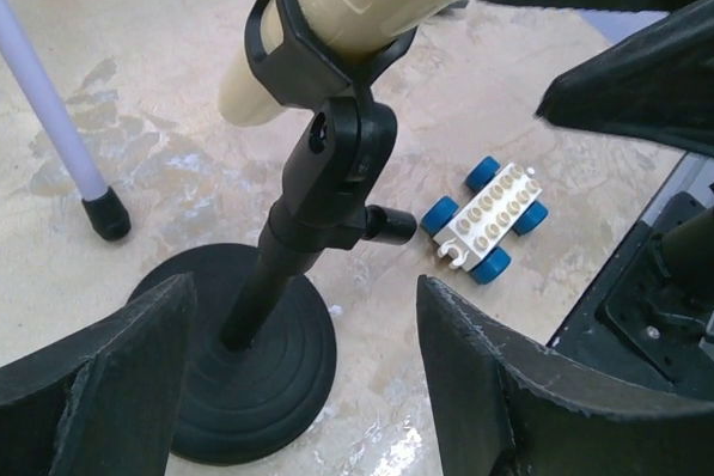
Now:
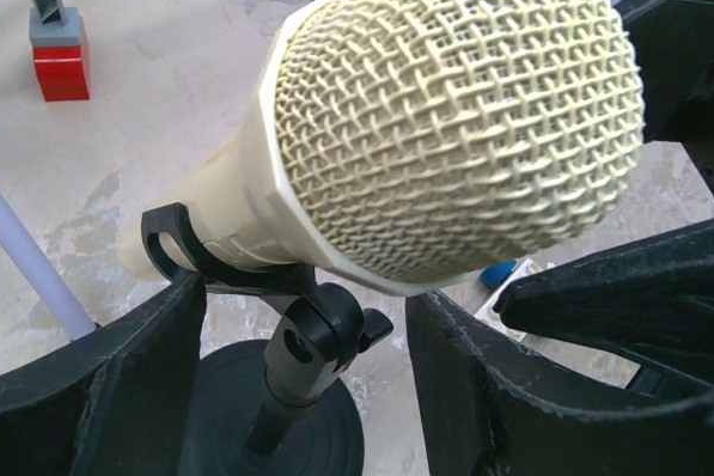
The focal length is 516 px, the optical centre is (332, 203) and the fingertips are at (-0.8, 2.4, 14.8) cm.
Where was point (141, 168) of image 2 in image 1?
[138, 56]
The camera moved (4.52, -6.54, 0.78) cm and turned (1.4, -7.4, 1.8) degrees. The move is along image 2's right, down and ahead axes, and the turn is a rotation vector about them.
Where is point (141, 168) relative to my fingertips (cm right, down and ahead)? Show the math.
In image 1: (138, 56)
Lens distortion: small
Corrected for the turn = (138, 56) rotated by (-1.4, 7.4, -1.8) degrees = (208, 80)
Disparity in y = 80 - 168 = -88 px
Pixels from centre = 80 - 203 = -123 px
Depth = (focal length * move down - pixels from centre * move ahead) / disparity = (516 * (-6.54) - (-123) * 0.78) / (-88) = (-3374.64 - (-95.94)) / (-88) = -3278.7 / (-88) = 37.3 cm
Right of the camera = (x - centre x) * depth / focal length = (141 - 332) * 37.3 / 516 = -13.8 cm
Down from the camera = (y - centre y) * depth / focal length = (168 - 203) * 37.3 / 516 = -2.5 cm
From the fingertips = (right, down, depth) - fingertips = (-13.8, -2.5, 37.3) - (-0.8, 2.4, 14.8) = (-13.0, -4.9, 22.5) cm
Between the fingers? no
